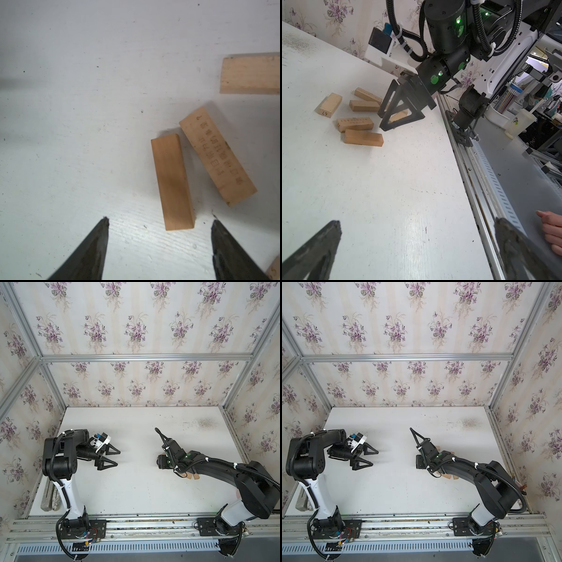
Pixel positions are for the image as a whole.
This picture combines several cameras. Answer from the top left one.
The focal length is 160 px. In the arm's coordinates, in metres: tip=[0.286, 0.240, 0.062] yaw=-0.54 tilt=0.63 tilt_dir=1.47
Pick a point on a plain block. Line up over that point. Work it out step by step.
Plain block: at (172, 182)
Going straight down, the gripper lands at: (171, 208)
Error right in the image ≈ 0.002 m
Error up in the image ≈ 0.021 m
Image right, in the arm's axes = (cos(yaw), sin(yaw)) = (cos(-0.54), sin(-0.54)) = (0.858, -0.514)
Image up, in the arm's axes = (-sin(yaw), cos(yaw)) = (0.514, 0.858)
Move = error right × image right + error up × image up = 0.002 × (0.858, -0.514) + 0.021 × (0.514, 0.858) = (0.013, 0.017) m
Goal = tip + move = (0.286, 0.240) + (0.013, 0.017) = (0.299, 0.257) m
Length of the move = √(0.013² + 0.017²) = 0.021 m
Lined up already (within 0.02 m)? 0.021 ≥ 0.02, so no
